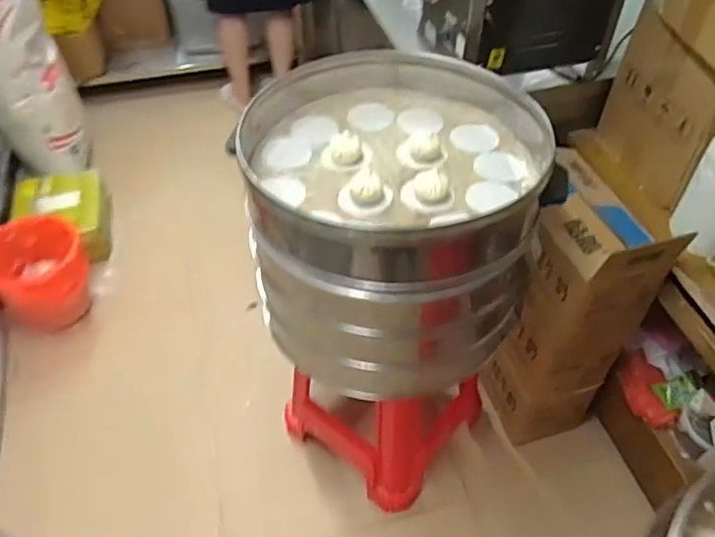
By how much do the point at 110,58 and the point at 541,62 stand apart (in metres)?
1.873

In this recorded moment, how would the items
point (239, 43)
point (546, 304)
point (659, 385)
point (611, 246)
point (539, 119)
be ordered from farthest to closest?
point (239, 43) > point (659, 385) > point (546, 304) > point (611, 246) > point (539, 119)

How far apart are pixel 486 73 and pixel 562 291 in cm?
44.6

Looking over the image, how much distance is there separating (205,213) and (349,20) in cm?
82.5

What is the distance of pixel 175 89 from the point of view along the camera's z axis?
2611mm

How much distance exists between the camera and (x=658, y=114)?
1194mm

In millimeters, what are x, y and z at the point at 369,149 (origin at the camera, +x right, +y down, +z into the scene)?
(23, -211, 1075)

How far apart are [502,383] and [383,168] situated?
77.0 centimetres

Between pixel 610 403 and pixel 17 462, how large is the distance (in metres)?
1.436

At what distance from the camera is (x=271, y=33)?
2381mm

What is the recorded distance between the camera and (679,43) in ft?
3.571

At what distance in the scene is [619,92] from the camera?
1291 millimetres

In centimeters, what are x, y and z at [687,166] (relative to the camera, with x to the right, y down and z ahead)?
(64.2, -19.8, 115.4)

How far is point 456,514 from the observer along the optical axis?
4.723ft

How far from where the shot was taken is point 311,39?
251.1cm

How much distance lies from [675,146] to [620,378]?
0.583 meters

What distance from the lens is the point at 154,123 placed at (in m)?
2.461

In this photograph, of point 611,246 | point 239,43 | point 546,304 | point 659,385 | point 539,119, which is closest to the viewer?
point 539,119

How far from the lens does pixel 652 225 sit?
1.315 metres

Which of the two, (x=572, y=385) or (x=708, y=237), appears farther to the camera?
(x=572, y=385)

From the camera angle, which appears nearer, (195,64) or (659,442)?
(659,442)

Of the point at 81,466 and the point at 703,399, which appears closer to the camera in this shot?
the point at 703,399

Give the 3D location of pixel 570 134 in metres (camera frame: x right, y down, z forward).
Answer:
(0.514, -0.322, 1.437)
